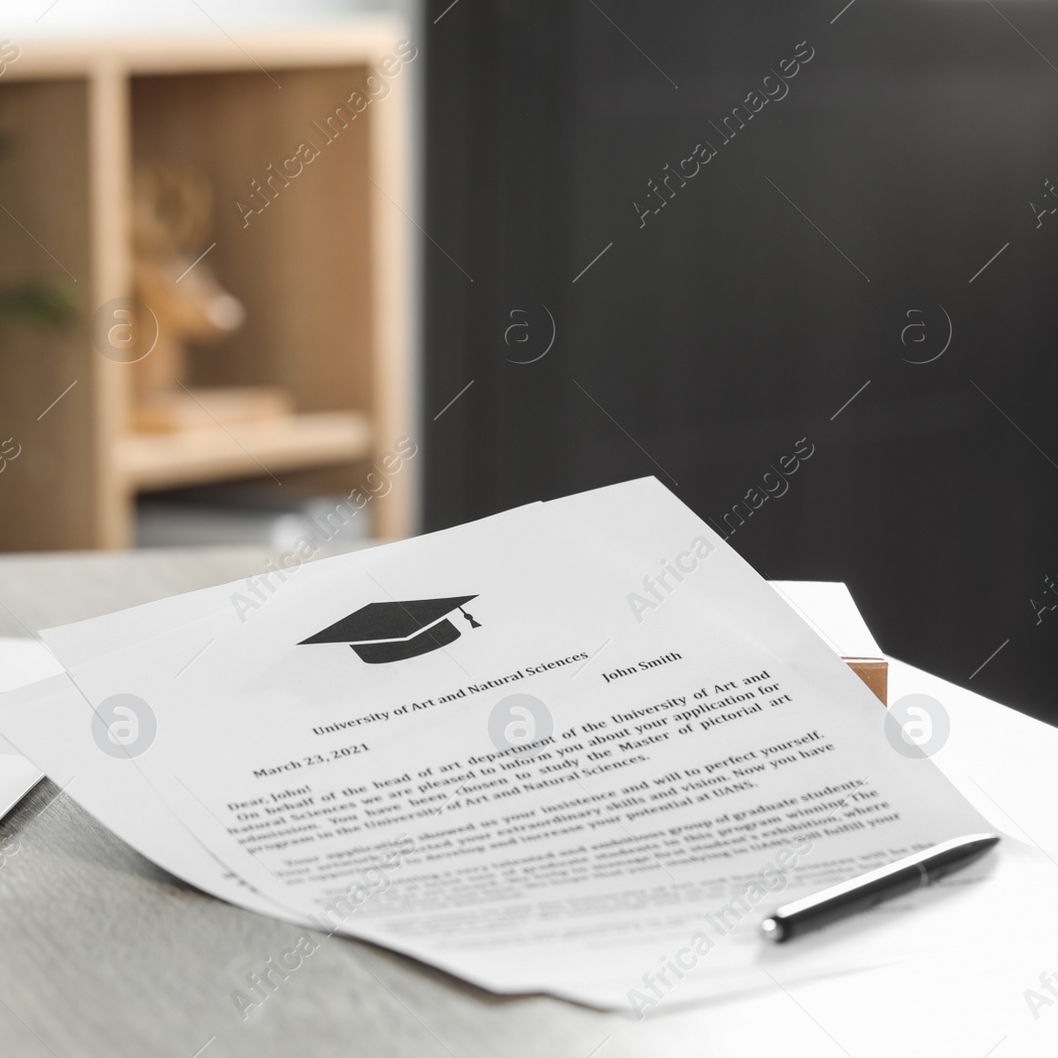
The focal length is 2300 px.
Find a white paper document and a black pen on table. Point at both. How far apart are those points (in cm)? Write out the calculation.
White paper document: at (510, 757), depth ≈ 63.7 cm
Black pen on table: at (878, 885), depth ≈ 58.9 cm
Offset across the image ≈ 9.5 cm
Depth offset = 63.7 − 58.9 = 4.8 cm
Total distance = √(offset across the image² + depth offset²) = √(9.5² + 4.8²) = 10.6 cm
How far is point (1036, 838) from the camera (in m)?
0.63
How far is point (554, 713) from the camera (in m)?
0.65
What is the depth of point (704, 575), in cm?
67.4
